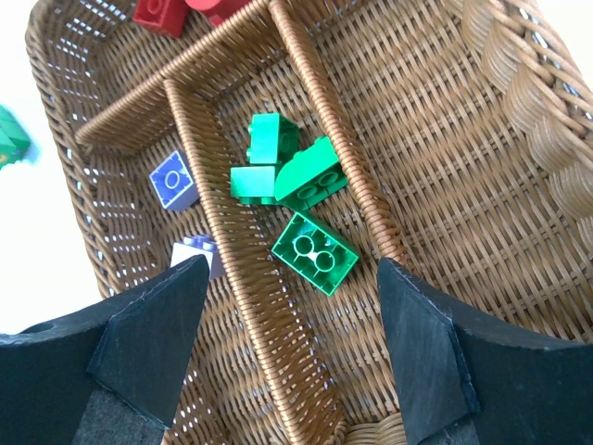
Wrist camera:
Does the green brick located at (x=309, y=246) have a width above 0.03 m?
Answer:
Yes.
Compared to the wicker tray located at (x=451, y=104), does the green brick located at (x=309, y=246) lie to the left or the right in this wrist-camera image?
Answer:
Left.
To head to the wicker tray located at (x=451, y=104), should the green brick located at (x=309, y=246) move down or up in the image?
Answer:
Up.
